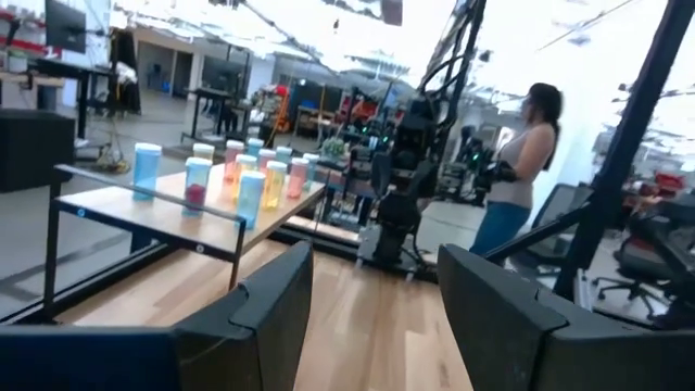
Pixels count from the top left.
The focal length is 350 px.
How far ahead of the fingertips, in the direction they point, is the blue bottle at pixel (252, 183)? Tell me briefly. 25.5 cm more.
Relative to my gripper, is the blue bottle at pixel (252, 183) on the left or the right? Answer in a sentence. For the blue bottle at pixel (252, 183), it's left.
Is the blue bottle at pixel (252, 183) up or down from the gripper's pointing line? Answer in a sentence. For pointing at the blue bottle at pixel (252, 183), the required vertical shift in the end effector's frame is down.
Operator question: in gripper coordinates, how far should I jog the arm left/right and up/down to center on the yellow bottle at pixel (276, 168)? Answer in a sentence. It's 10.8 cm to the left and 6.6 cm down.
